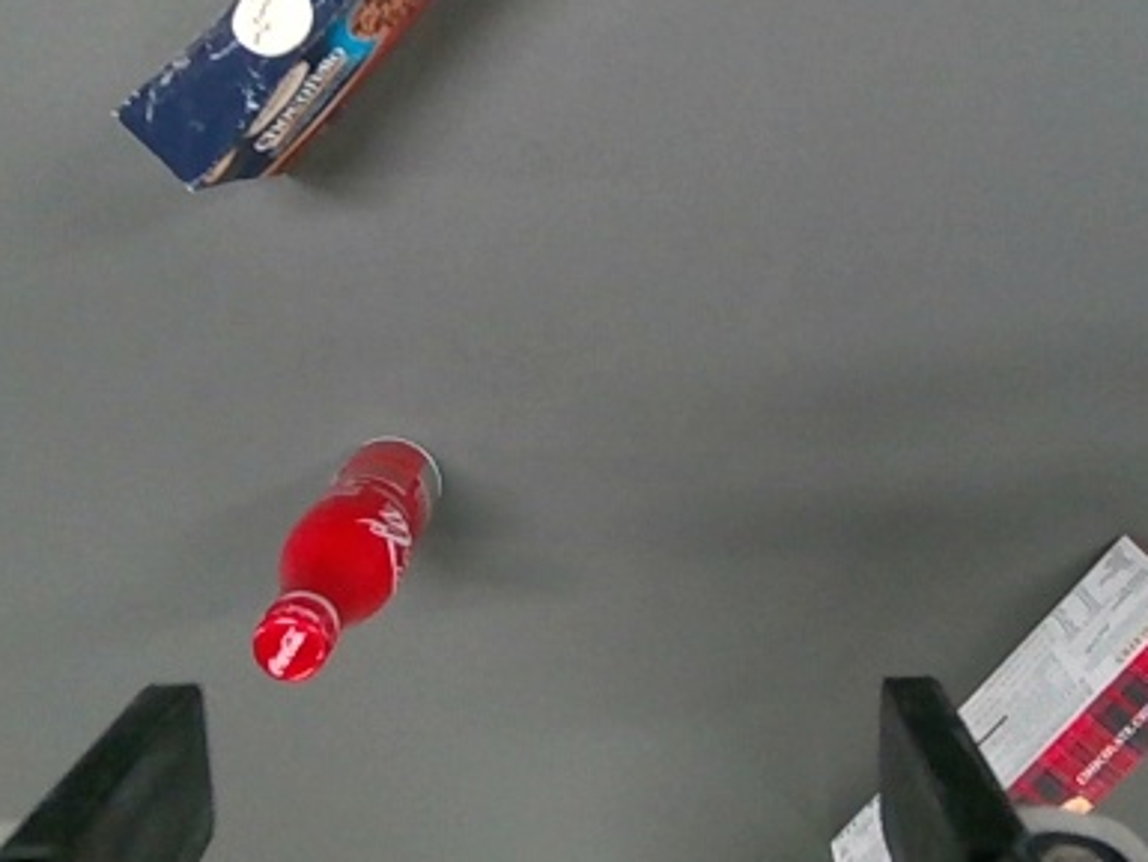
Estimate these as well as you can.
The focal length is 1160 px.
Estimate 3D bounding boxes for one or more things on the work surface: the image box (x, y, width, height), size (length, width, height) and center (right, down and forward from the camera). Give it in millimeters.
1. red bottle: [253, 438, 188, 245], [42, 40, 202], [-89, 37, 515] mm

